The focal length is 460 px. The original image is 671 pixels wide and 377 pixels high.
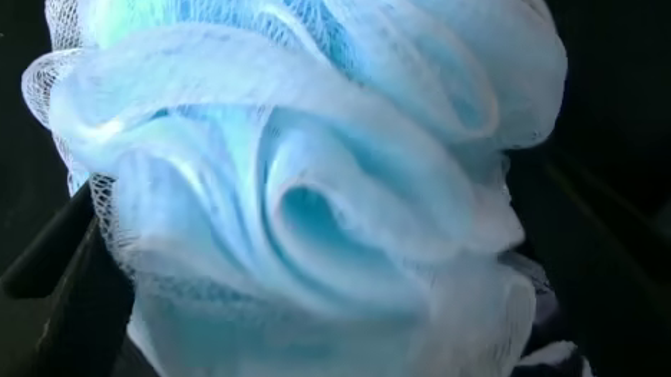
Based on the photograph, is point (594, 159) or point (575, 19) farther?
point (594, 159)

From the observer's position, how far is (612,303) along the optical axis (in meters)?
0.086

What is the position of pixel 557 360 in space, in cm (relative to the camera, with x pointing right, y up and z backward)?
(8.1, -6.3, -18.2)

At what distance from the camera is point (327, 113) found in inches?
3.20

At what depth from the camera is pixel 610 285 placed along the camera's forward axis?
85 mm

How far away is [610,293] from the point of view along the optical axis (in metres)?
0.086

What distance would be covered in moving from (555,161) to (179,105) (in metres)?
0.078

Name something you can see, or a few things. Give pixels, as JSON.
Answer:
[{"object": "sponge", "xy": [303, 154]}]

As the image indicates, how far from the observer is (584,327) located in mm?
94

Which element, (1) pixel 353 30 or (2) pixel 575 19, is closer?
(1) pixel 353 30

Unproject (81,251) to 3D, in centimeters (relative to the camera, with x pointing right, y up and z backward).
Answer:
(-4.5, -1.1, -7.9)

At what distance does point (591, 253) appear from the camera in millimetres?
89

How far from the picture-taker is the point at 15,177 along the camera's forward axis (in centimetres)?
17.7

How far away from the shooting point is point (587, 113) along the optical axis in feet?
0.529

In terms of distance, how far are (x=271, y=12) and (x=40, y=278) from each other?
0.062 meters

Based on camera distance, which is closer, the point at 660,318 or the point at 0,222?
the point at 660,318

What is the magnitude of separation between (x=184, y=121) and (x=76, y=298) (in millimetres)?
35

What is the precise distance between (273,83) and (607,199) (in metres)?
0.067
